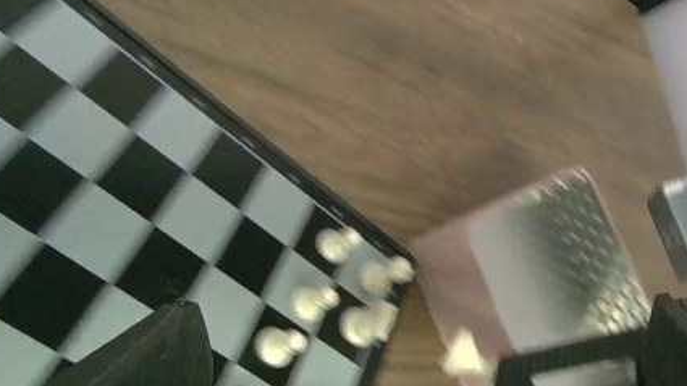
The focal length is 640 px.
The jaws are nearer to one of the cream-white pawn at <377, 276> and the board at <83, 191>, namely the board.
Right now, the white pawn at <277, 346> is two hundred twenty-one millimetres from the gripper tips.
